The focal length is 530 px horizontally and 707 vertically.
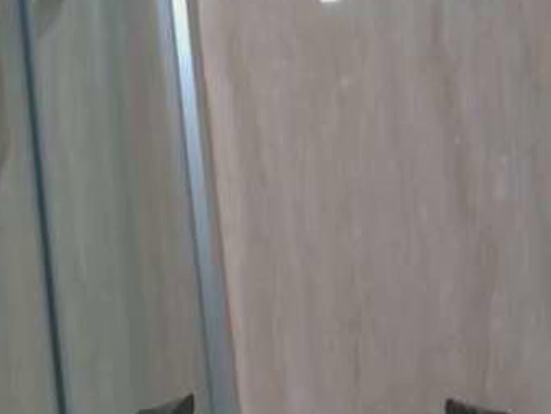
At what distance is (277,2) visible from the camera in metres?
0.70

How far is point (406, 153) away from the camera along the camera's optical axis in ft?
2.14

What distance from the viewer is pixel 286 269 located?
2.194 feet

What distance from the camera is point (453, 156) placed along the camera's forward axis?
64.0cm

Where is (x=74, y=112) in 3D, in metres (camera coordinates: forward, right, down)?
(0.687, -0.255, -0.090)

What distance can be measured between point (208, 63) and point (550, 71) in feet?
1.41

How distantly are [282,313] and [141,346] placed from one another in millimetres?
178

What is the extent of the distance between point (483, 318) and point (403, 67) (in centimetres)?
25.4

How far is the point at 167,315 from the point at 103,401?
12.2 cm

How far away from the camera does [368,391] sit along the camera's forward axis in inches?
25.07

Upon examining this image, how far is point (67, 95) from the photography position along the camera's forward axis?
68.9cm

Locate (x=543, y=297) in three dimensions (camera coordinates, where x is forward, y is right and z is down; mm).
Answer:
(605, 322, 81)

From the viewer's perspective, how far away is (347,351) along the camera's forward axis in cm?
64.6

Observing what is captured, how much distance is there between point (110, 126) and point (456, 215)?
1.446 ft

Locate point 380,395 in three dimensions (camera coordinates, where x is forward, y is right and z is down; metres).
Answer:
(0.634, 0.131, 0.175)

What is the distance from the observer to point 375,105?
2.188 feet

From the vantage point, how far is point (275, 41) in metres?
0.70

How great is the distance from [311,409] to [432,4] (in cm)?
41.3
